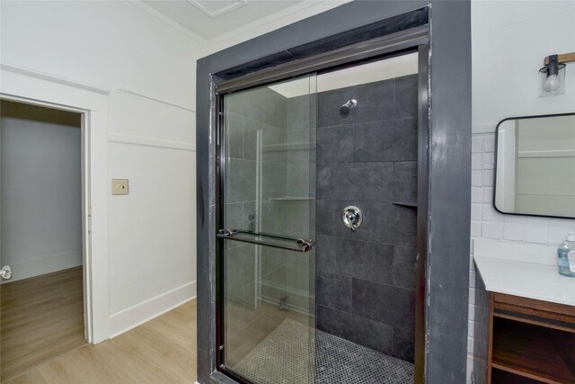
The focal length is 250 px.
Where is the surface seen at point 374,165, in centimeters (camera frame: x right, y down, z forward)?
(65, -20, 184)

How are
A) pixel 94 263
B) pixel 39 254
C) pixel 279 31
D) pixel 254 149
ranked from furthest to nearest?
pixel 39 254, pixel 94 263, pixel 254 149, pixel 279 31

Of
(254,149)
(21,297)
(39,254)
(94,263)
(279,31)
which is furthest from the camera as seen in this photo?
(39,254)

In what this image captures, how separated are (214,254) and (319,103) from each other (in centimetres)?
145

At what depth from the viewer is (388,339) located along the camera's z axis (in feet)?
5.96

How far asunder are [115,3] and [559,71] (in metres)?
3.06

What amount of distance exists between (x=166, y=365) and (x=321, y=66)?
2.13 m

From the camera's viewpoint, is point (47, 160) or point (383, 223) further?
point (47, 160)

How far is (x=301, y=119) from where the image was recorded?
153 centimetres

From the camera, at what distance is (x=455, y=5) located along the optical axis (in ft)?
2.72

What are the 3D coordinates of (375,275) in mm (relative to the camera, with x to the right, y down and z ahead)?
(662, 632, 1862)

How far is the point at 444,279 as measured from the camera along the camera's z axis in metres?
0.86

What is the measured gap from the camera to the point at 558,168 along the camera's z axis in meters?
1.31

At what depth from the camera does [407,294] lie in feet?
5.75

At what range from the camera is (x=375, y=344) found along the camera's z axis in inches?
73.5

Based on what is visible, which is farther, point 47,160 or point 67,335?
point 47,160

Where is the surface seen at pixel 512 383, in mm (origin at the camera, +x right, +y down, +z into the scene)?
(1049, 892, 1147)

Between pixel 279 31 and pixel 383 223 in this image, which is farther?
pixel 383 223

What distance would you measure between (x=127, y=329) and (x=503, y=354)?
2587mm

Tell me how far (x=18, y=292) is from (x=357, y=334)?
3.55m

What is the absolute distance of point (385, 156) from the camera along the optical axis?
1.79 metres

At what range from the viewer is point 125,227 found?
2141 millimetres

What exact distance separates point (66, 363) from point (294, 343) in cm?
159
